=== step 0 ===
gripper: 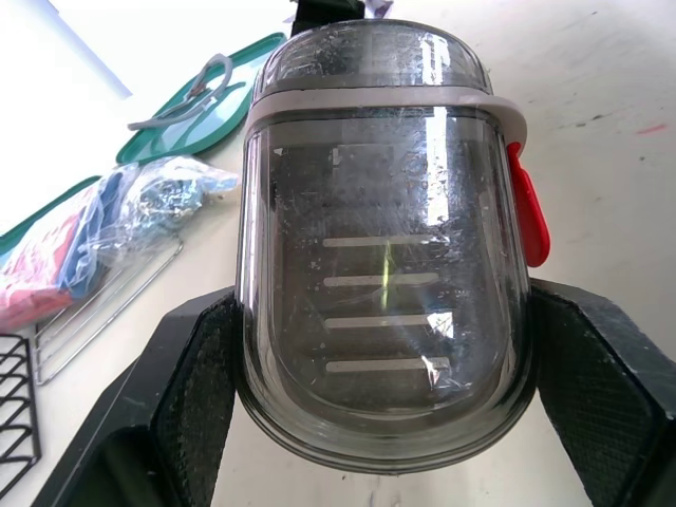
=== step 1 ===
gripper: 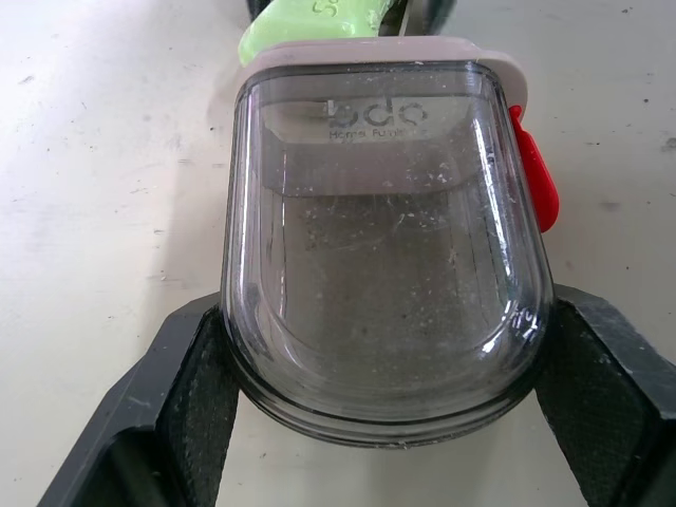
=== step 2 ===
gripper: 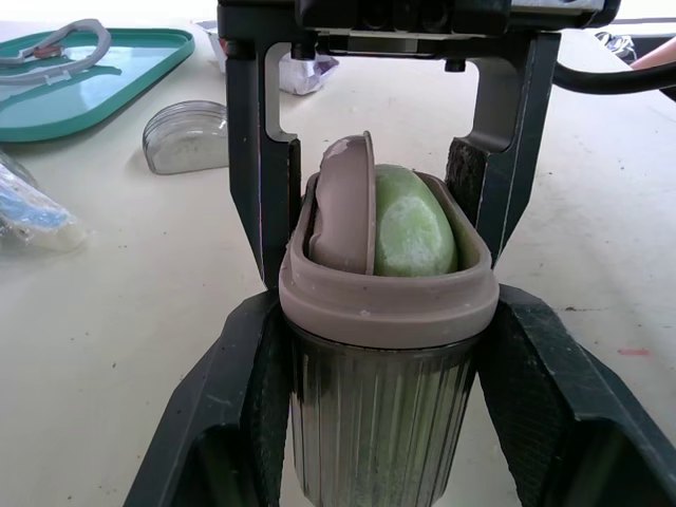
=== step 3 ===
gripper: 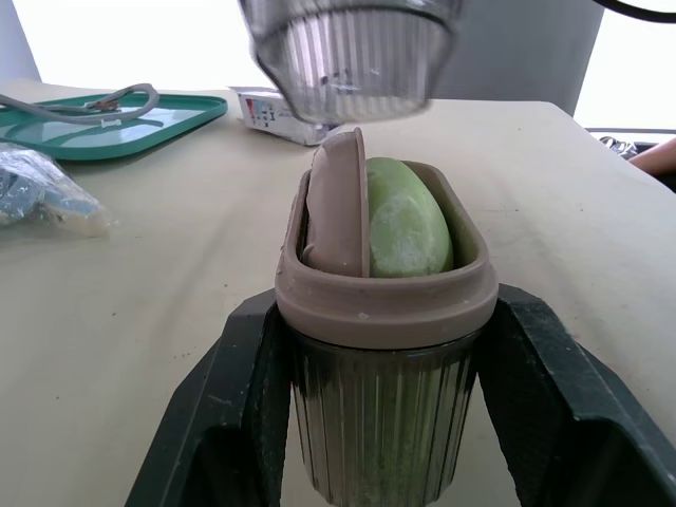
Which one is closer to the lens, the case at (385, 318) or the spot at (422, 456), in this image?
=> case at (385, 318)
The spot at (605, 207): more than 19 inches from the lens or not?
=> No
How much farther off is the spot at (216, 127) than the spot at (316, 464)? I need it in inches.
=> 14.4
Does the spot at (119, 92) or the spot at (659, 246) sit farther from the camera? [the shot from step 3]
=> spot at (119, 92)
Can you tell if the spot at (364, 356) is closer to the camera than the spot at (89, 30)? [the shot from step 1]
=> Yes
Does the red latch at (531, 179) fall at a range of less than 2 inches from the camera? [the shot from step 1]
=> No
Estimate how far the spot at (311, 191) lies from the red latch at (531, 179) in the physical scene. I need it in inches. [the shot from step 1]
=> 2.0
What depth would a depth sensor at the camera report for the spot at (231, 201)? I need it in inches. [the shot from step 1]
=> 3.7
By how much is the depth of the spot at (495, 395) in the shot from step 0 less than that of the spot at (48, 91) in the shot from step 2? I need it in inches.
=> 11.1
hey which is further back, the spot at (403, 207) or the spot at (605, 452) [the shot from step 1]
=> spot at (403, 207)
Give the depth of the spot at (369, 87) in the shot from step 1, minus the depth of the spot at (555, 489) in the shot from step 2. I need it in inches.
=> 1.4
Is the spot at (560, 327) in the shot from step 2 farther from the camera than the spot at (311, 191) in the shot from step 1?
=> No
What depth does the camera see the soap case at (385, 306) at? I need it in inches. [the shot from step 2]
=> 2.6
